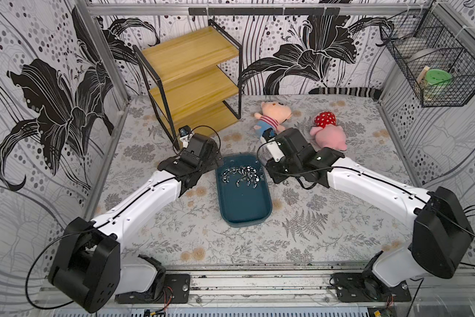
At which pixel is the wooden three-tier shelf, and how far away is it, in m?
(194, 79), 1.071 m
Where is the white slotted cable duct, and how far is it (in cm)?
(111, 316), 71.9 cm
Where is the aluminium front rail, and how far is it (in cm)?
(220, 287), 76.8 cm
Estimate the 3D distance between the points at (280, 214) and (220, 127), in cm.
42.0
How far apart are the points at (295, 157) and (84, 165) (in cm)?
76.7
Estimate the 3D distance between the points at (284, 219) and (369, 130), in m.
0.539
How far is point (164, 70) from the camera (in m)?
0.836
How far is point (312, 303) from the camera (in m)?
0.735
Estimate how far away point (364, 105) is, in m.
1.204
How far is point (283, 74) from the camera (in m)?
1.195
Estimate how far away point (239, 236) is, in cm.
84.8
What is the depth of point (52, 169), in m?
0.804
